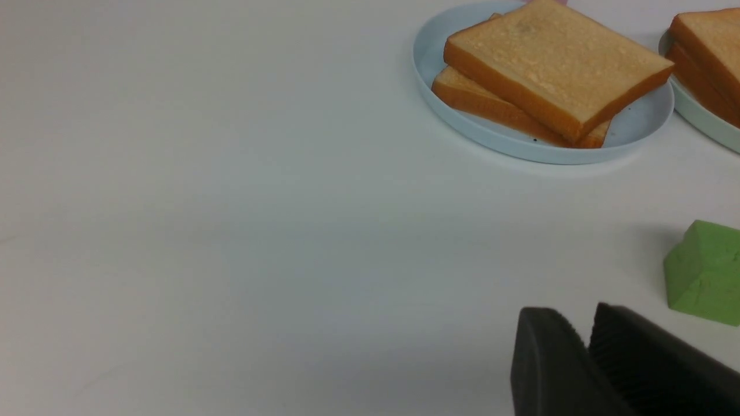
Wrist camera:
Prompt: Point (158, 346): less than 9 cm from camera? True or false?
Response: False

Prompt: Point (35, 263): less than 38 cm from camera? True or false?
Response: True

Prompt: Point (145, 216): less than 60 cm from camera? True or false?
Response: True

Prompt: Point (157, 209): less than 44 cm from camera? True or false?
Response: True

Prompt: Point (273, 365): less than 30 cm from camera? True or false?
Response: True

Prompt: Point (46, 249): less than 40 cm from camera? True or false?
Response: True

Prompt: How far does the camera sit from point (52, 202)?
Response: 27.6 cm

